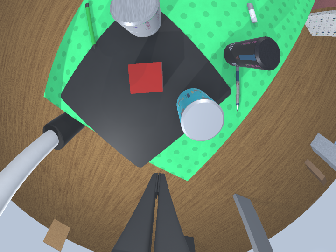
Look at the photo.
the block at x=145, y=77 vs point x=207, y=201 farther: point x=207, y=201
point x=284, y=155 vs the pen at x=237, y=87 farther: point x=284, y=155
the can at x=199, y=115 vs point x=221, y=220 farther: point x=221, y=220
point x=263, y=194 vs the battery at x=251, y=12 farther: point x=263, y=194
